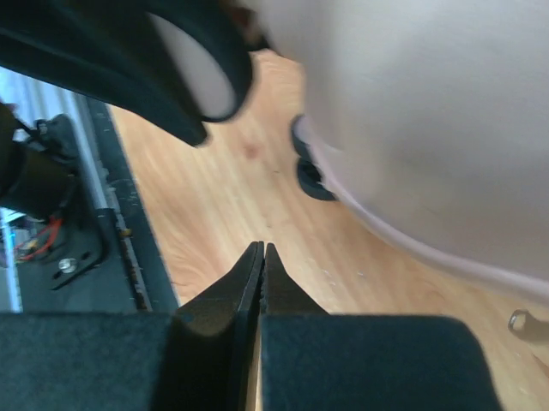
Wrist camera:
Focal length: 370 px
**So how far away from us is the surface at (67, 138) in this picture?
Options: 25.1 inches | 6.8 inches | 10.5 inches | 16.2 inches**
16.2 inches

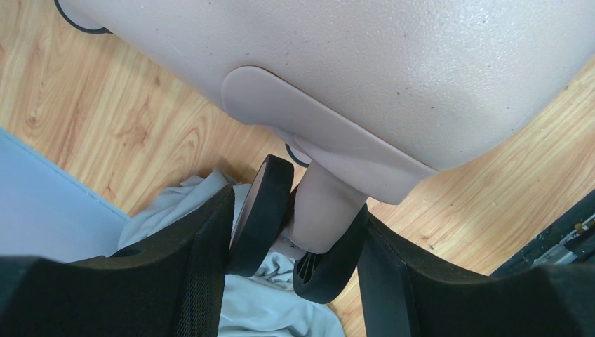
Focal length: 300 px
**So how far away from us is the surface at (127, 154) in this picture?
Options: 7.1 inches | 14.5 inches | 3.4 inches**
14.5 inches

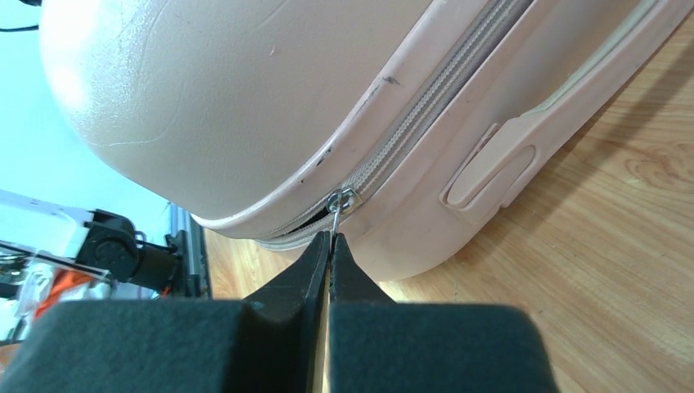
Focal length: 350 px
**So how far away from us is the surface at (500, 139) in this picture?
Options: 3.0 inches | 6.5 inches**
6.5 inches

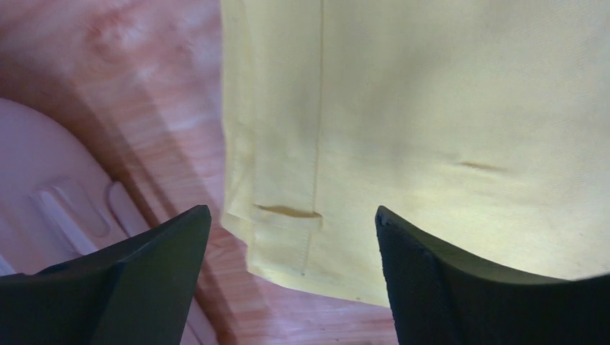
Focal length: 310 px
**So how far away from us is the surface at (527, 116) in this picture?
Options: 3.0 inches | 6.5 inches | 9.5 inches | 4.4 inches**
6.5 inches

